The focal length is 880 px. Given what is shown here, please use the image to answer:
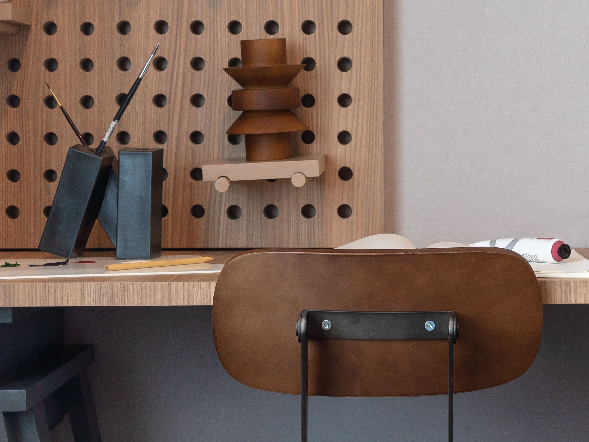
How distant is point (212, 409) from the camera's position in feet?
5.44

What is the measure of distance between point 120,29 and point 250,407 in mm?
708

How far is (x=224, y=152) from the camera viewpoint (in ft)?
5.15

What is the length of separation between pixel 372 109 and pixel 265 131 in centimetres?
20

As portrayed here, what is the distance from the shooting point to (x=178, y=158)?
62.1 inches

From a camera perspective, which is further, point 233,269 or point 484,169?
point 484,169

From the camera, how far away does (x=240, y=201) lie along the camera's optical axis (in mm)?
1565

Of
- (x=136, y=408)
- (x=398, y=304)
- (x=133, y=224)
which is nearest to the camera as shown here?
(x=398, y=304)

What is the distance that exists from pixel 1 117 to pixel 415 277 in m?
0.93

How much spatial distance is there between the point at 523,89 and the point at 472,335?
660 mm

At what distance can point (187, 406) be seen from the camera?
1.66 m

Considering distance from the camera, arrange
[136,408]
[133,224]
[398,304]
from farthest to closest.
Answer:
[136,408]
[133,224]
[398,304]

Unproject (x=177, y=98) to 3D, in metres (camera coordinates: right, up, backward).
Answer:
(-0.20, 0.21, -1.57)

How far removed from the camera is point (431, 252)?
986mm

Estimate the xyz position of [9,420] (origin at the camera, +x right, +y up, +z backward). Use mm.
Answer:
(-371, -260, -1265)

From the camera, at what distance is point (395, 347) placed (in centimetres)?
101

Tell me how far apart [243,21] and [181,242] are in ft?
1.31

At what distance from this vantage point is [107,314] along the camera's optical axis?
166 centimetres

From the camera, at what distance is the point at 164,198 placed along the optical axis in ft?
5.22

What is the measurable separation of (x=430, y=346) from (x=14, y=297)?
0.54m

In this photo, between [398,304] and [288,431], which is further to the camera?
[288,431]

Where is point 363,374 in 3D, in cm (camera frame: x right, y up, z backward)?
(8, -17, -103)
